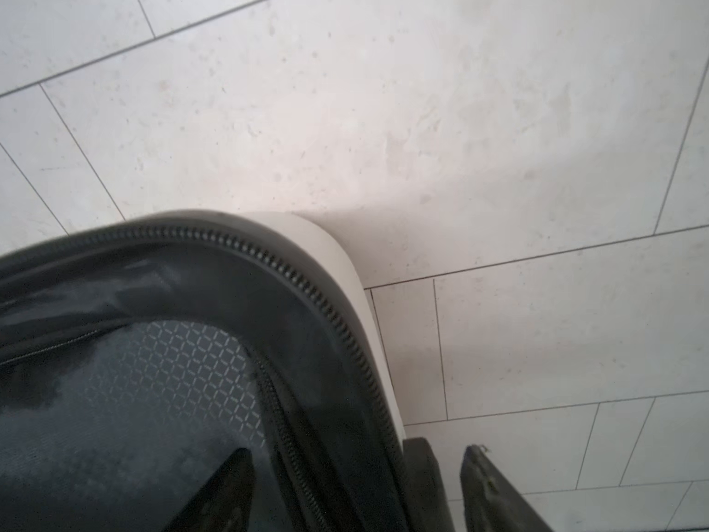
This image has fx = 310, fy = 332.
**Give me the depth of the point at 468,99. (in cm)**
14.5 centimeters

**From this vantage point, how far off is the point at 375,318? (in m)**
0.201 meters

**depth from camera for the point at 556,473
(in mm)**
275 millimeters

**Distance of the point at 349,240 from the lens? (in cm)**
17.8 centimeters

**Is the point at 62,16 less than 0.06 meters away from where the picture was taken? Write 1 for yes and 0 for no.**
0

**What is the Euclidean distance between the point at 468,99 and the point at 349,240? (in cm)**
8.5 centimeters

